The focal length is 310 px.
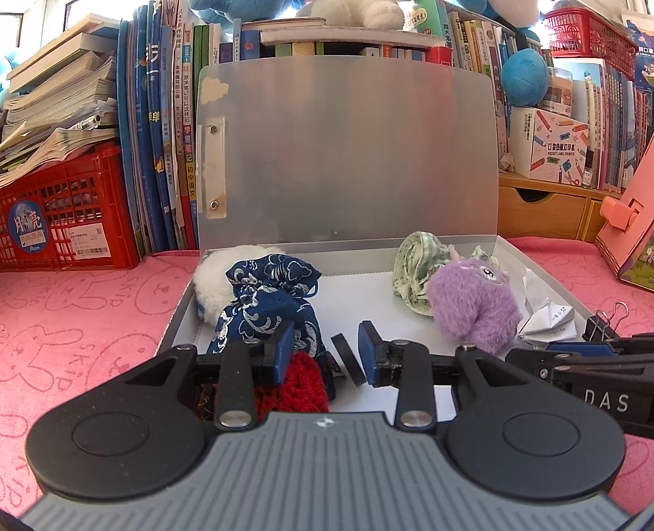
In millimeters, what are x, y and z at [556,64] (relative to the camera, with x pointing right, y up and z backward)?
(359, 302, -301)

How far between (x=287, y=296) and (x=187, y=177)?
201 millimetres

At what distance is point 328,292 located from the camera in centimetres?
25.9

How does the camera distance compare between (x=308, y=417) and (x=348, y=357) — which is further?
(x=348, y=357)

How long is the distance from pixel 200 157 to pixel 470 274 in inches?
10.05

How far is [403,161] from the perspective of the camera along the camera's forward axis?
293 millimetres

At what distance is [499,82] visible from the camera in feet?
1.053

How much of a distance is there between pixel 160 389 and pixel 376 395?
131 millimetres

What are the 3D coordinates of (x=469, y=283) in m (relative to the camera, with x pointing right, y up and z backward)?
(0.095, -0.017, -0.188)

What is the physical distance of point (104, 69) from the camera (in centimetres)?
20.6

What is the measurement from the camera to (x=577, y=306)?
181 mm

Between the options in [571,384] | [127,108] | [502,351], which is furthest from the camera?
[127,108]

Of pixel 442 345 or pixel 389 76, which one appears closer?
pixel 442 345

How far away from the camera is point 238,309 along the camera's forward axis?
17.6 cm

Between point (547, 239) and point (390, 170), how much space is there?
9.61 inches

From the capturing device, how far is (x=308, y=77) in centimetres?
26.4

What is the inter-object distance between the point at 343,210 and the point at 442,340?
0.158 metres

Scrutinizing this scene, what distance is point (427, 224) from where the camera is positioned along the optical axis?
0.306m

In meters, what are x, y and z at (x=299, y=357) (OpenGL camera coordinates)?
(-0.014, -0.049, -0.144)

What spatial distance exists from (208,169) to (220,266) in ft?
0.381

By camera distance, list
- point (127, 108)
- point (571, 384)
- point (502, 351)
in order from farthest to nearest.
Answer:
point (127, 108)
point (502, 351)
point (571, 384)

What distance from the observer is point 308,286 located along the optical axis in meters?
0.199

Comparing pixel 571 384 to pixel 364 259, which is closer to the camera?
pixel 571 384
